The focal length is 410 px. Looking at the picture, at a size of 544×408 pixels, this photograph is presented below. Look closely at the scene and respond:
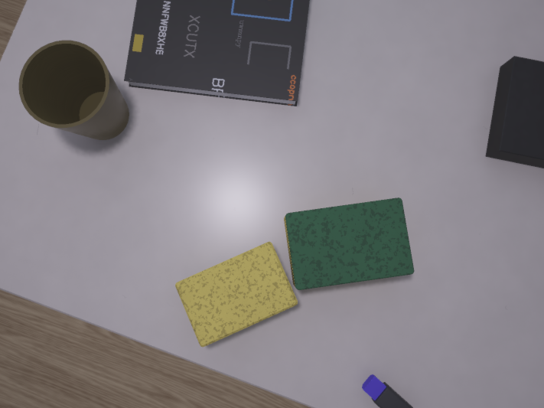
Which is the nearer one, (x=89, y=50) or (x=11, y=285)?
(x=89, y=50)

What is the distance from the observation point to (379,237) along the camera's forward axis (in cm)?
37.5

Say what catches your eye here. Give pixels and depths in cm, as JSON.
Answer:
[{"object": "sponge", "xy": [348, 243], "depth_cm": 37.5}, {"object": "book", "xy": [219, 38], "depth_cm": 41.6}, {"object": "cup", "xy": [73, 91], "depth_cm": 40.1}]

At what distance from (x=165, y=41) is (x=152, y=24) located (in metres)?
0.02

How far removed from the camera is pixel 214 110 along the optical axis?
42.5 cm

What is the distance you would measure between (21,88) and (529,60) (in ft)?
1.52

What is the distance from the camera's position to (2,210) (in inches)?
16.25

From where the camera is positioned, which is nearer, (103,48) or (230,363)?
(230,363)

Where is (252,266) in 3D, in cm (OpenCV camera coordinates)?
(-1.8, 5.6, 37.6)

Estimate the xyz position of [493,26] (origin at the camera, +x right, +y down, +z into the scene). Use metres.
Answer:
(0.232, -0.185, 0.438)

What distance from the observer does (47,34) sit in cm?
43.2

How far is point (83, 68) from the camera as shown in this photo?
0.38 metres

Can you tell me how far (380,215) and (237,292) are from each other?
147 millimetres

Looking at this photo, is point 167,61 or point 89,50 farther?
point 167,61

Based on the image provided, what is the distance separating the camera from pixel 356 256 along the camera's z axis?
14.70 inches

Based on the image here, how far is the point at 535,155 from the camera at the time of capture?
397 mm

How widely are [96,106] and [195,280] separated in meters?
0.21

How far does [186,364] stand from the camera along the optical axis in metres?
1.07
